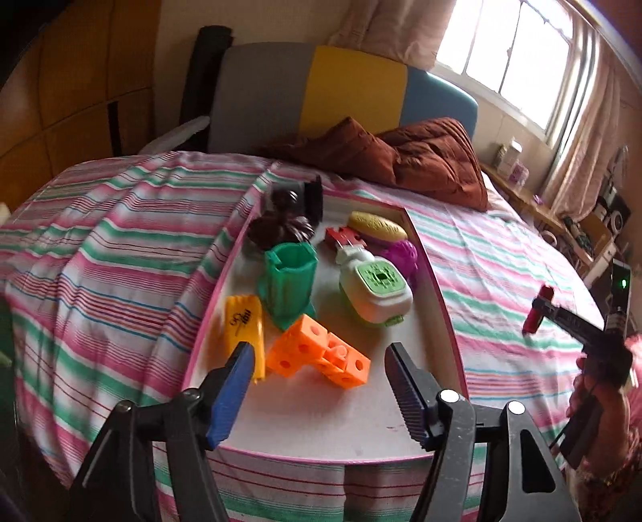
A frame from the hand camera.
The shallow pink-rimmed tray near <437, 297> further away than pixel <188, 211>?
No
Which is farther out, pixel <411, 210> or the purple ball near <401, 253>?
Pixel <411, 210>
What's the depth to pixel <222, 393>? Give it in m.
About 0.074 m
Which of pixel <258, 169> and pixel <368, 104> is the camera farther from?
Pixel <368, 104>
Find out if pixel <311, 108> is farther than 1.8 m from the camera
No
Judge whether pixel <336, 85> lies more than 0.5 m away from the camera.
Yes
